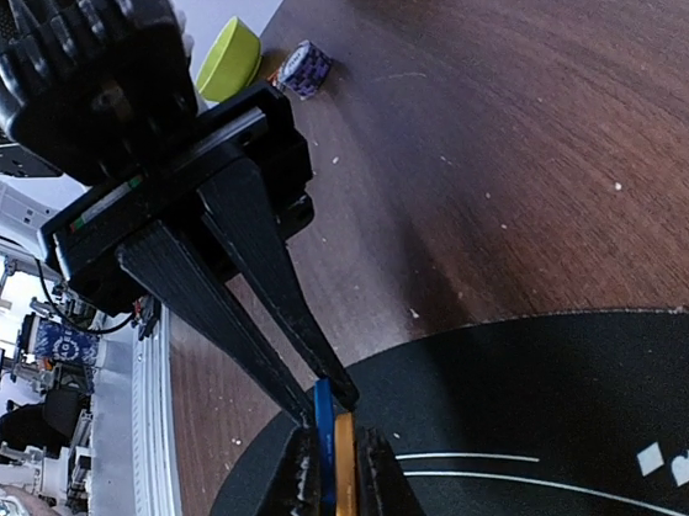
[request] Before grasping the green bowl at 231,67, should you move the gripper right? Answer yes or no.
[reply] no
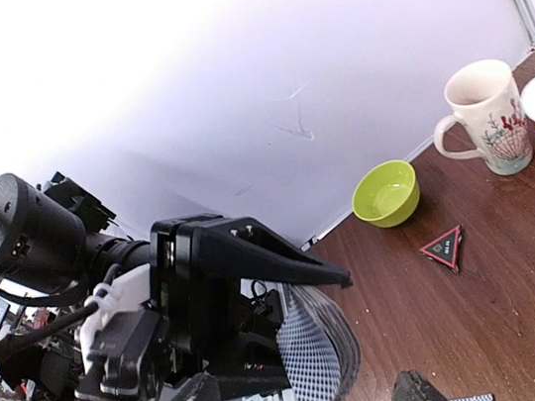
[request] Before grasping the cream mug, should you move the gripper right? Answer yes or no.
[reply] yes
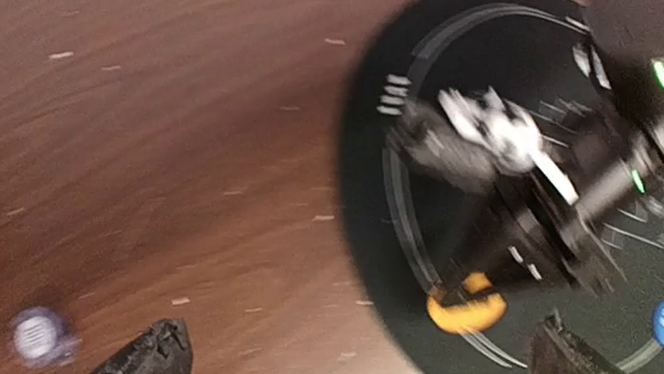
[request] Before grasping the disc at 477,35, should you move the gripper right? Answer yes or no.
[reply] yes
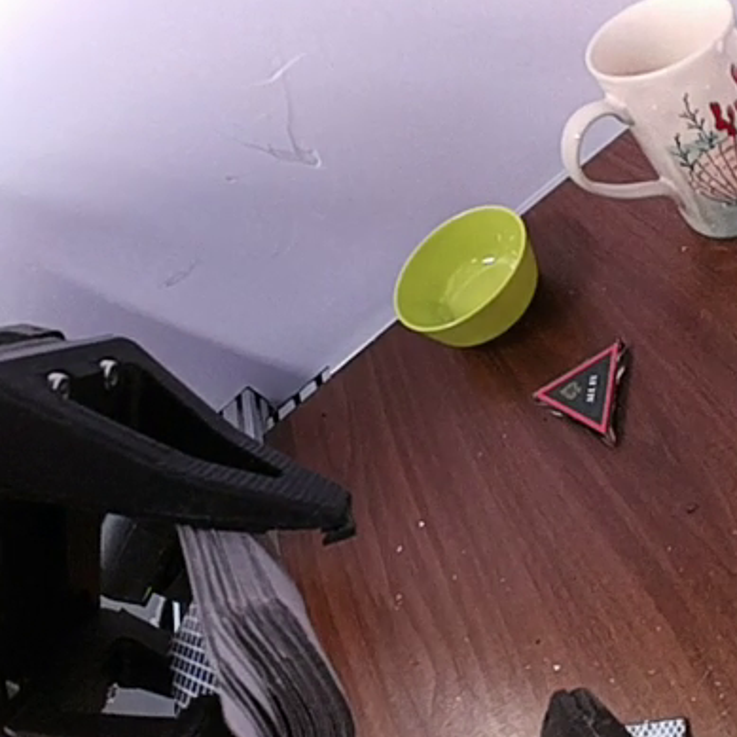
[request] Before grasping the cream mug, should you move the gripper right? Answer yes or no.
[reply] yes
